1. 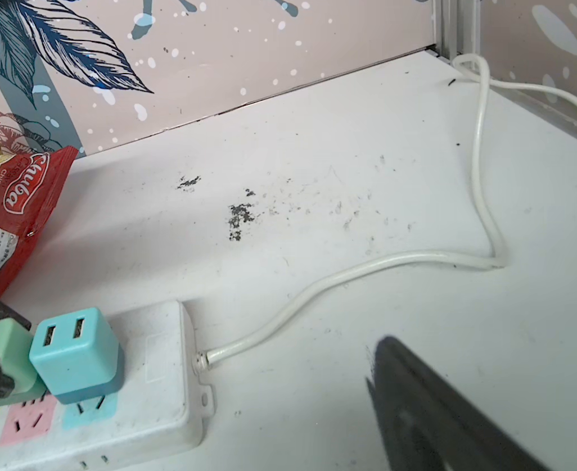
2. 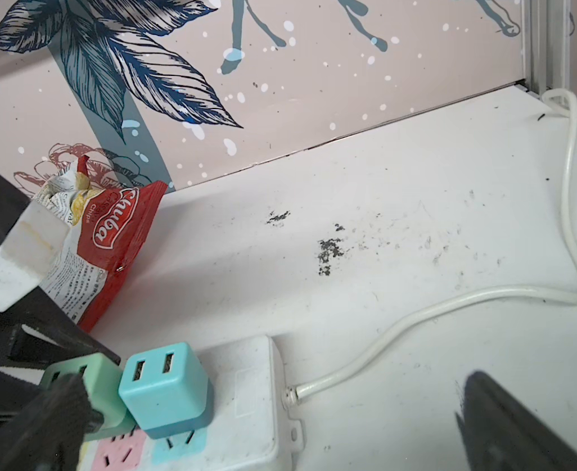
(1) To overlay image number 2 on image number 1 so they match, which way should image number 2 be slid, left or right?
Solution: Left.
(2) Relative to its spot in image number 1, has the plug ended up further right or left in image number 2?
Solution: Right.
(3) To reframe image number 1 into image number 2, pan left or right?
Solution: Left.
